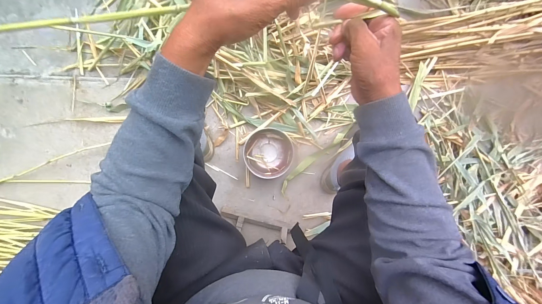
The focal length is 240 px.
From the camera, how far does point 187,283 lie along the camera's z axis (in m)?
0.379

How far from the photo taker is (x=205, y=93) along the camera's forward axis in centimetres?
26.7

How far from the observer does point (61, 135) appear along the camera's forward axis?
0.813 meters

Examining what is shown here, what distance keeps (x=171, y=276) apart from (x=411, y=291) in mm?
325

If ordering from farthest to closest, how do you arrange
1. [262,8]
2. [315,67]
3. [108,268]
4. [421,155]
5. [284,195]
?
[284,195], [315,67], [421,155], [262,8], [108,268]

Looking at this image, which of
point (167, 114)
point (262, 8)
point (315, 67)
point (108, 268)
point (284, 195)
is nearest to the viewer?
point (108, 268)

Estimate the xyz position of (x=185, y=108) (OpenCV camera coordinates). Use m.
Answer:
(-0.091, -0.046, 0.251)

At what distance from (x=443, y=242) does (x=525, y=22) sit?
935mm

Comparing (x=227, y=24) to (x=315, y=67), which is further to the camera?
(x=315, y=67)

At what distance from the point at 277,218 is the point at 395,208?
59.9 cm

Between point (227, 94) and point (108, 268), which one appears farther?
point (227, 94)

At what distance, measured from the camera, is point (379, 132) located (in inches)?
11.69

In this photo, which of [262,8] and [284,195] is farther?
[284,195]

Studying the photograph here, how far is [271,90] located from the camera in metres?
0.742

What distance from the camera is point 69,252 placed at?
187 mm

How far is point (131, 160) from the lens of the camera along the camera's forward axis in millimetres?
251

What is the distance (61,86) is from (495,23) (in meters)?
1.518

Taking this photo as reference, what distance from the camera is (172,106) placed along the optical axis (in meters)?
0.239

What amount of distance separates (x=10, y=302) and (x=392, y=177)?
13.95 inches

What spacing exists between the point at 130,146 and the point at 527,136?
3.935 feet

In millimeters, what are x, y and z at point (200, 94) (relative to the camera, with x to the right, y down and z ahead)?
(-78, -63, 260)

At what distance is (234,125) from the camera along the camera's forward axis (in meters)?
0.820

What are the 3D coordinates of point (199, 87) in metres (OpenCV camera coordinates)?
(-0.076, -0.068, 0.251)
